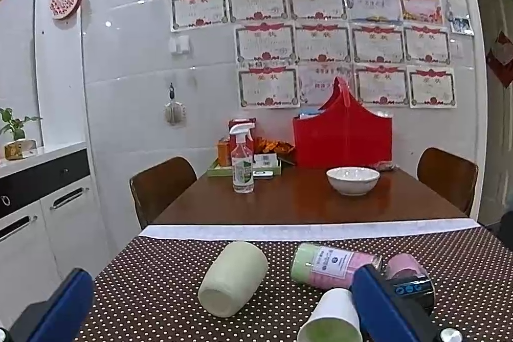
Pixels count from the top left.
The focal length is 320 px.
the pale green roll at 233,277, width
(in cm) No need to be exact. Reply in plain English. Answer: The pale green roll at 233,277 measures 7 cm across.
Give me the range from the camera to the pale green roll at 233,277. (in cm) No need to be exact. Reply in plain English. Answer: The camera sees the pale green roll at 233,277 at a depth of 42 cm.
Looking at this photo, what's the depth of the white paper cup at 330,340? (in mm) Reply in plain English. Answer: The range from the camera to the white paper cup at 330,340 is 323 mm.
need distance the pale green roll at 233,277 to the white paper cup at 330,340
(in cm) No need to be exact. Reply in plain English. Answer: As the crow flies, the pale green roll at 233,277 to the white paper cup at 330,340 is 16 cm.
